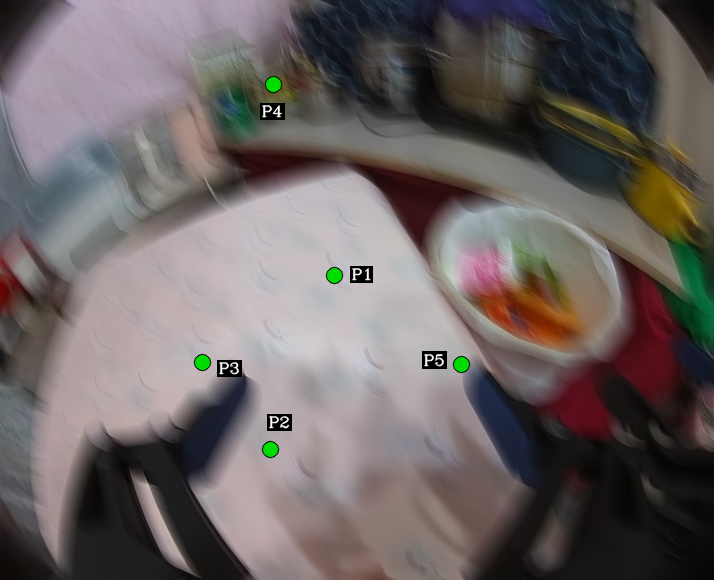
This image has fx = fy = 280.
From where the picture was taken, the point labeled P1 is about 11.9 inches away.
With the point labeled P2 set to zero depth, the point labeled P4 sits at 27.0 inches.
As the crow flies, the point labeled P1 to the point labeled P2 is 7.5 inches.
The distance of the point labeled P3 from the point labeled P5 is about 9.7 inches.
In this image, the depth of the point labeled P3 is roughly 9.5 inches.
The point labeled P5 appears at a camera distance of 8.3 inches.
